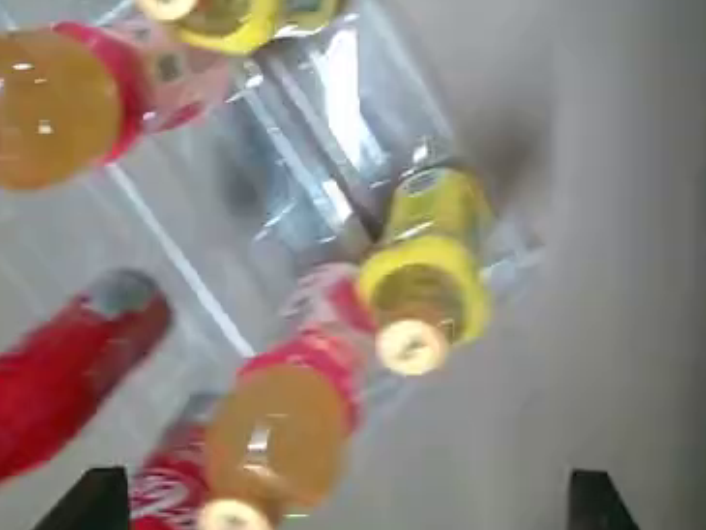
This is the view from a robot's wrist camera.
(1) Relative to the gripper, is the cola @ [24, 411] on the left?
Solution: yep
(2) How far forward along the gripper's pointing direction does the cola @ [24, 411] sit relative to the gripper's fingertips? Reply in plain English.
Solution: Only counting the approach direction, the cola @ [24, 411] is forward of the fingertip plane by 15.0 cm.
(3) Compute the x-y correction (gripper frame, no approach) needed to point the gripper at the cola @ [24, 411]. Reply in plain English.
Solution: The sideways and vertical offset from the gripper's axis to the cola @ [24, 411] is 14.9 cm to the left and 4.1 cm down.
